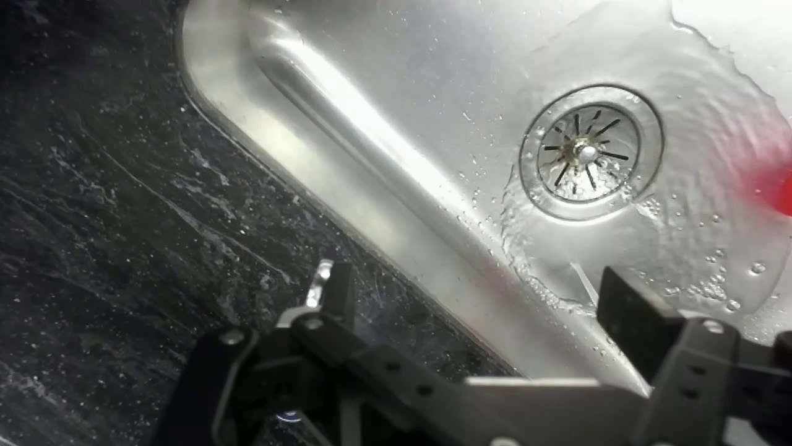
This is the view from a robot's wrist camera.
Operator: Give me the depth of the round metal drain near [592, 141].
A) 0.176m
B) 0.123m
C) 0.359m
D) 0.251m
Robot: C
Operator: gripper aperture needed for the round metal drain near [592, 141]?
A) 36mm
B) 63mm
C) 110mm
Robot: C
